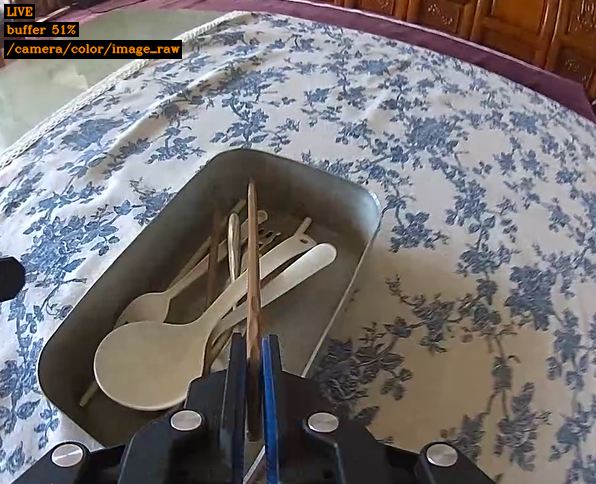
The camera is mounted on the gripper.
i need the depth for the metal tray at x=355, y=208 Looks like 0.257 m.
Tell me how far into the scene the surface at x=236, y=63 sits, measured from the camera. The depth is 0.475 m.
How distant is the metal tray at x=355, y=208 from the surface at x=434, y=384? Straight line: 0.128 m.
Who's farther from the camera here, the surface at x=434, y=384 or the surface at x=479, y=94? It would be the surface at x=479, y=94.
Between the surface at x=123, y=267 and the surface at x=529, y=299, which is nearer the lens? Should be the surface at x=123, y=267.
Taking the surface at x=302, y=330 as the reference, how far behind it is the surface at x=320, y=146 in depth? Depth difference is 0.127 m.
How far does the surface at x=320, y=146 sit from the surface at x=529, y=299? Somewhere around 0.236 m.
